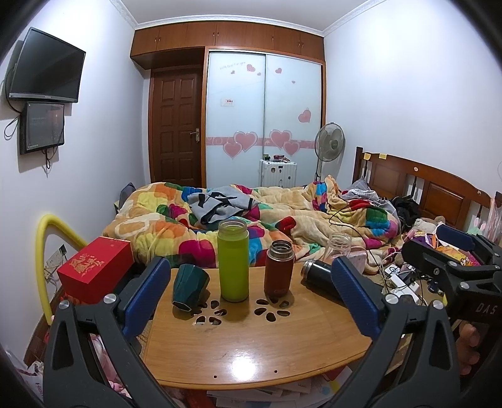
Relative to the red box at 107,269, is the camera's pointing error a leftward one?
no
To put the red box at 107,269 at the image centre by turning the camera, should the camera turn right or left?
left
